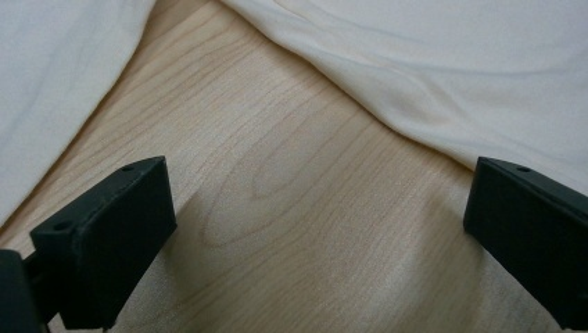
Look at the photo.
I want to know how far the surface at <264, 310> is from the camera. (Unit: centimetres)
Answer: 8.4 cm
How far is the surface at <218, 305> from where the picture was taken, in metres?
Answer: 0.085 m
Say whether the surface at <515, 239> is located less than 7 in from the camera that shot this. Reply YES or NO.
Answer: YES
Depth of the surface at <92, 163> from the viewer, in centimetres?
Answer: 10.3 cm
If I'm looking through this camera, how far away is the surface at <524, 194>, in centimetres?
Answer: 6.6 cm
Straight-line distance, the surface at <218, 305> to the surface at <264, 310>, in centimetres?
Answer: 1.3 cm
